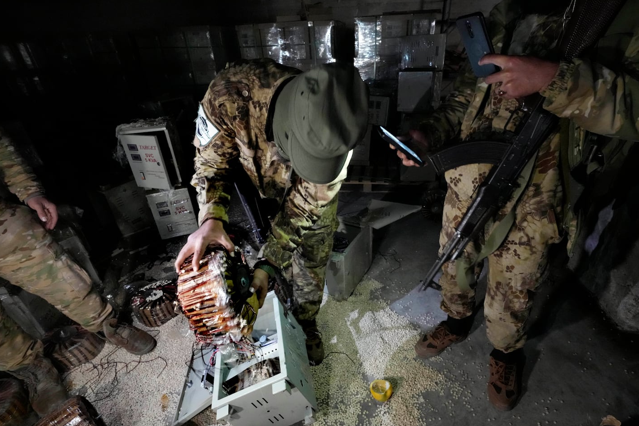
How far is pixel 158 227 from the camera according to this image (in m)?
3.48

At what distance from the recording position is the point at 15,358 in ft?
6.63

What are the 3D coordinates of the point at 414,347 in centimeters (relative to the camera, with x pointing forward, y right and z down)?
(212, 66, 93)

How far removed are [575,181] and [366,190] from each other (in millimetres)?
2671

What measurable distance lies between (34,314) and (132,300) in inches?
24.0

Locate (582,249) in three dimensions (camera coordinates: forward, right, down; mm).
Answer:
(2450, 2132, 296)

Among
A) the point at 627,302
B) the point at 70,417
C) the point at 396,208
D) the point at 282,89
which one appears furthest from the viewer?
the point at 396,208

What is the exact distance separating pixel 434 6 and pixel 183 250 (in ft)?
17.1

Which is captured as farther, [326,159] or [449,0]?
[449,0]

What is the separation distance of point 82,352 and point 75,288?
0.52 m

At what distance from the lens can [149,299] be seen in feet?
8.56

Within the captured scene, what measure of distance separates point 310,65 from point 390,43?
117 centimetres

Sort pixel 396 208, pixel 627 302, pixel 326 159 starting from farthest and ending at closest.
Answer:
1. pixel 396 208
2. pixel 627 302
3. pixel 326 159

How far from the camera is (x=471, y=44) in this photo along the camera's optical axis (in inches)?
52.7

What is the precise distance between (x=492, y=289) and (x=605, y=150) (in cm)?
84

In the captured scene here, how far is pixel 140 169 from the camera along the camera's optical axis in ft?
10.8

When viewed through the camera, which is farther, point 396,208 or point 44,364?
point 396,208

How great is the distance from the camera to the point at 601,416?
164 cm

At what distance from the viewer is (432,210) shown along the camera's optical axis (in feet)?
10.8

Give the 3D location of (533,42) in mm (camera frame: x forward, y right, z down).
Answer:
(1340, 929, -737)

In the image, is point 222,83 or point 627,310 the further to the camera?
point 627,310

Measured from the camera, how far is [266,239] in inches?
86.1

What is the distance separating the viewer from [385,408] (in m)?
1.81
